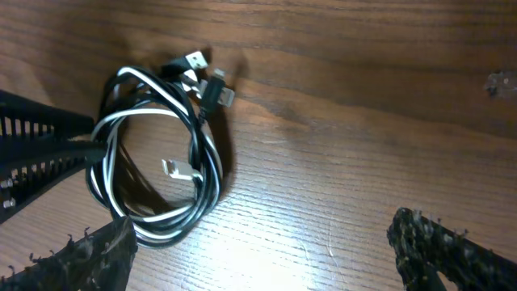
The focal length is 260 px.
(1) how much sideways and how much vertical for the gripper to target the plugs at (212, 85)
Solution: Left: 0.032 m, then up: 0.031 m
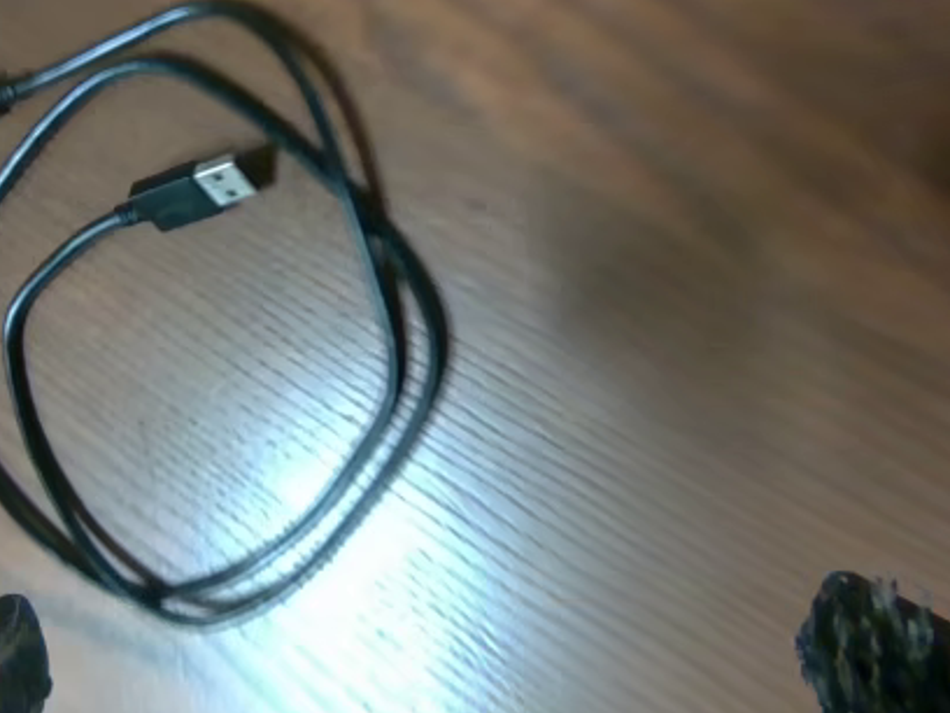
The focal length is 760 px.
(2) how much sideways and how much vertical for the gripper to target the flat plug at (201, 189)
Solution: Left: 0.054 m, then up: 0.037 m
